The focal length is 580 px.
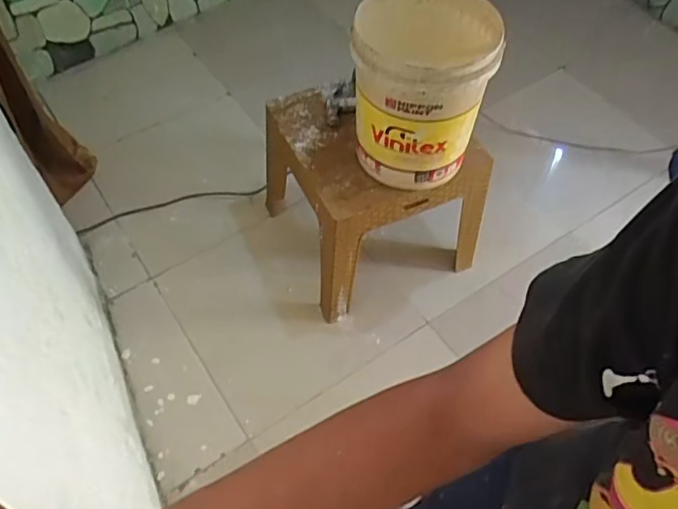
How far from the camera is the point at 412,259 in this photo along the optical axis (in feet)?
5.976

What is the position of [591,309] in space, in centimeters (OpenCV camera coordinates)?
(12.6, 2.7, 29.0)

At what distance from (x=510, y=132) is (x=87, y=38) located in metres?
1.582

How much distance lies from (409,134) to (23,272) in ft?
2.609

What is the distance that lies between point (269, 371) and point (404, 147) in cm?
73.9

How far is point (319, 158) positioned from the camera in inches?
57.40

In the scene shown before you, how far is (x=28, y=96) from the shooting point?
1.607 metres

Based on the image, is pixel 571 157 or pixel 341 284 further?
pixel 571 157

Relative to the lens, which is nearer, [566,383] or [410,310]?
[566,383]

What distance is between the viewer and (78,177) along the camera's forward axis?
189.2 centimetres

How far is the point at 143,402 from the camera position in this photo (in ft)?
5.203

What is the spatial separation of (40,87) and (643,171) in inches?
85.60

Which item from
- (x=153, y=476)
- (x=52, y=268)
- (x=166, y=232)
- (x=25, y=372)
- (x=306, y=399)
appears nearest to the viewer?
(x=25, y=372)

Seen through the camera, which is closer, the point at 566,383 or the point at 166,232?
the point at 566,383

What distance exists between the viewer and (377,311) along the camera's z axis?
171.0 centimetres

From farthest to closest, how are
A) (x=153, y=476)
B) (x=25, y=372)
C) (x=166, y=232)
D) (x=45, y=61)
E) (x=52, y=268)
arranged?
(x=45, y=61)
(x=166, y=232)
(x=153, y=476)
(x=52, y=268)
(x=25, y=372)

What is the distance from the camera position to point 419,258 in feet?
6.015

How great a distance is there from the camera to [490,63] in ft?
3.712

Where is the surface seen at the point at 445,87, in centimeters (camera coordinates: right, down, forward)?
(20.6, -32.1, 112.1)

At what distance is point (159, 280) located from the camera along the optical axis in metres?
1.761

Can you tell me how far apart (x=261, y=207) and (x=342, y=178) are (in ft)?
1.648

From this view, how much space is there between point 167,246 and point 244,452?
70.7 centimetres

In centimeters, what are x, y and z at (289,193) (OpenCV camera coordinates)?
(-15.9, -19.5, 185.6)
